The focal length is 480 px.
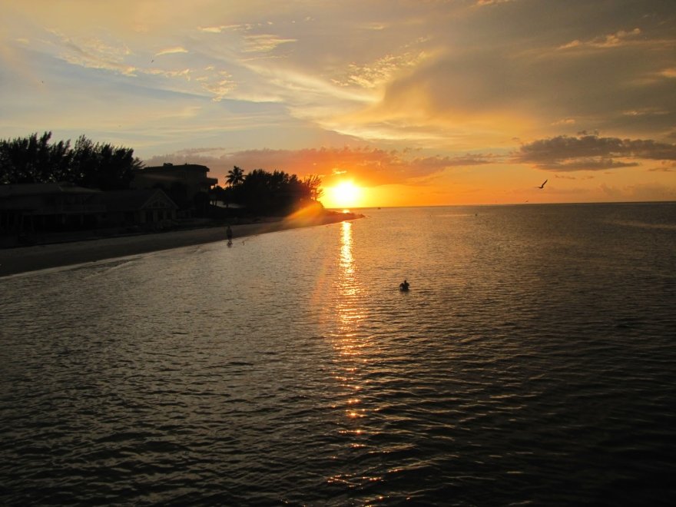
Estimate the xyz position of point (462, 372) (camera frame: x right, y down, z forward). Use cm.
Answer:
(434, 415, 1659)

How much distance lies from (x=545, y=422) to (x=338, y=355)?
8.33m

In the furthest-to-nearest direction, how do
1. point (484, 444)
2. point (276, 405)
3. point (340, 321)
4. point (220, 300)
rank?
point (220, 300) → point (340, 321) → point (276, 405) → point (484, 444)

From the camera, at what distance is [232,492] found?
9797mm

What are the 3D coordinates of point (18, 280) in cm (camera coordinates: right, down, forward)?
(-2649, 226, 3962)

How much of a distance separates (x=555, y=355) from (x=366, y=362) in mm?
7423

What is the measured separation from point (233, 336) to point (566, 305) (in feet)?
62.6

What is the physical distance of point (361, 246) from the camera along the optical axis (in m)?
76.3

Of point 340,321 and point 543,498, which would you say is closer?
point 543,498

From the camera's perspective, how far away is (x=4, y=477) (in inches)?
409

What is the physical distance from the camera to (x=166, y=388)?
1562cm

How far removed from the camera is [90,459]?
440 inches

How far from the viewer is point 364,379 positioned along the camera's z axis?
16.3 metres

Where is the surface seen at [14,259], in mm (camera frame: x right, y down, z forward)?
(-34165, 609, 50500)

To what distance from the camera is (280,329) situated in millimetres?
23203

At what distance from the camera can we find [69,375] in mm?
16906

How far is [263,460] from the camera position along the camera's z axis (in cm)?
1103

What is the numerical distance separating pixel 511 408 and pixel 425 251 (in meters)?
51.3

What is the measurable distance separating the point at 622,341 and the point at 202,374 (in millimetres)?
17274

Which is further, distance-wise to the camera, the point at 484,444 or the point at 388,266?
the point at 388,266

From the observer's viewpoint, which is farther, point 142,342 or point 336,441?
point 142,342

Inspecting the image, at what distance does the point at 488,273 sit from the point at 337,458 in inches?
1305

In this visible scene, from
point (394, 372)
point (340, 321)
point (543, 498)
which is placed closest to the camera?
point (543, 498)
